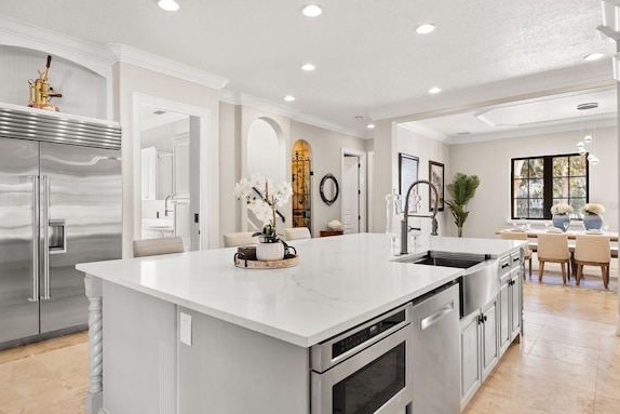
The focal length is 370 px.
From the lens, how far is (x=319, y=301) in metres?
1.32

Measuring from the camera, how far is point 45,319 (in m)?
3.20

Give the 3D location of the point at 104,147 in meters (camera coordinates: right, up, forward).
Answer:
(-2.01, 0.58, 3.55)

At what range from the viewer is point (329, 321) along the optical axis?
3.55 feet

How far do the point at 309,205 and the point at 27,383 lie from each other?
4.99 metres

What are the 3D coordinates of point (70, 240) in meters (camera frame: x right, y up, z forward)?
(-2.19, -0.31, 3.33)

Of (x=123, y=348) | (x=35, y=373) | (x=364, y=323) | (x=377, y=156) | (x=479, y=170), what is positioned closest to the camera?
(x=364, y=323)

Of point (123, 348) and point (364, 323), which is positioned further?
point (123, 348)

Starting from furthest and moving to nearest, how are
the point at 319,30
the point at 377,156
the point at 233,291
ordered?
the point at 377,156 > the point at 319,30 > the point at 233,291

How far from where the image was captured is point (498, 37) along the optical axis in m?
3.49

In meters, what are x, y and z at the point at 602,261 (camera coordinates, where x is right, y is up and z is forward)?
(3.99, -0.74, 5.12)

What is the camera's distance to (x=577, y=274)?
17.7 ft

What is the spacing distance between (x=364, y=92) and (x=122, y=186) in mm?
3367

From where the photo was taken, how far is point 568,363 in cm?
286

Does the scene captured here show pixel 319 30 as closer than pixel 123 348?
No

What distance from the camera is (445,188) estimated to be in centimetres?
892

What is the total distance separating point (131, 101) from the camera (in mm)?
3759

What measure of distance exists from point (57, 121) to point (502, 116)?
22.6 feet

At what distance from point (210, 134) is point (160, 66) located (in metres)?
0.93

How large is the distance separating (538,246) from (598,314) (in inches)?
68.3

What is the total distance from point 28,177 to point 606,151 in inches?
352

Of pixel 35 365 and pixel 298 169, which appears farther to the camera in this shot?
pixel 298 169

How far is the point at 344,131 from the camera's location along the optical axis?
7490mm
